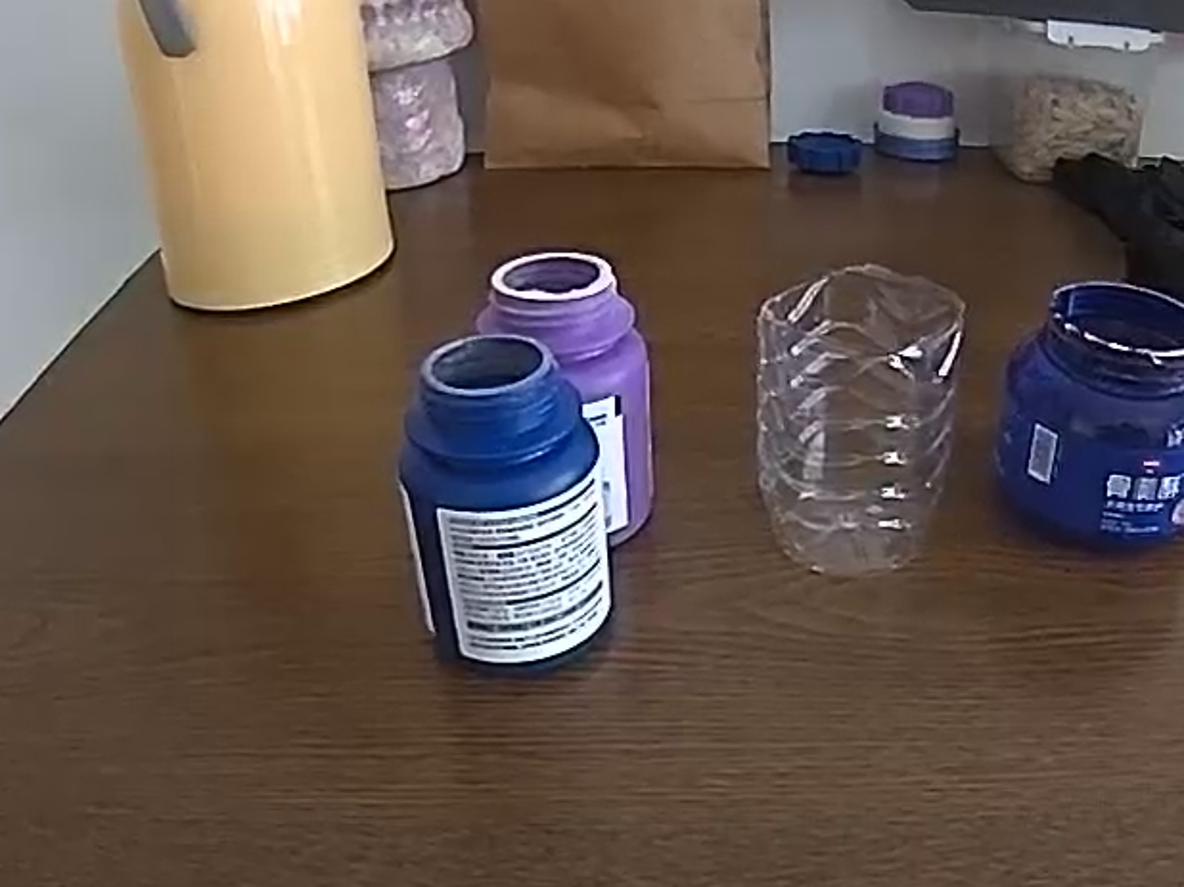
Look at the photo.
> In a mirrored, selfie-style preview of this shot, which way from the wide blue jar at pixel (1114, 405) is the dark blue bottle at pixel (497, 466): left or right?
right
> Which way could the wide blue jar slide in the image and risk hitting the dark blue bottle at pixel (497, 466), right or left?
left
